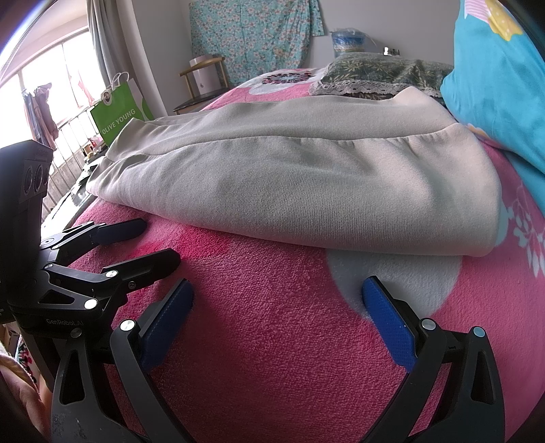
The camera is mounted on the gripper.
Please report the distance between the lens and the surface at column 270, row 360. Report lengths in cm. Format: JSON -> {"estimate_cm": 8.3}
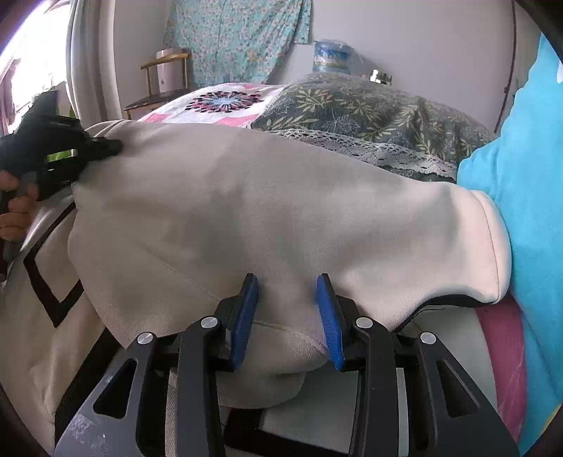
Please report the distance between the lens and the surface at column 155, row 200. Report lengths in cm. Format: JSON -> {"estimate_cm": 12.9}
